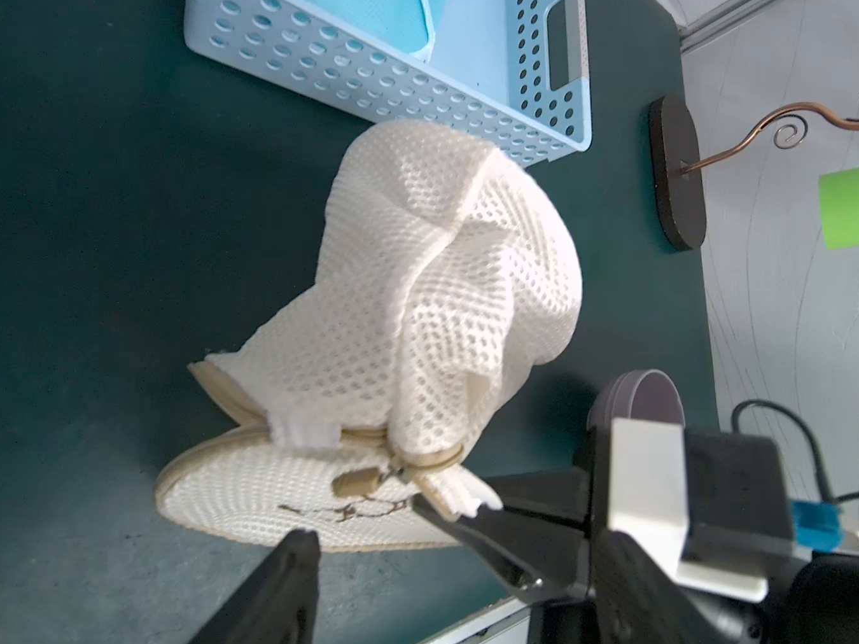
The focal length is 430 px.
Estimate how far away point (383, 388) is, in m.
0.13
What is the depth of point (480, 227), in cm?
15.2
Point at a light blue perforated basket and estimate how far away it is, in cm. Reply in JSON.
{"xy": [501, 83], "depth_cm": 41.0}
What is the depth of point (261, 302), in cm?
25.8
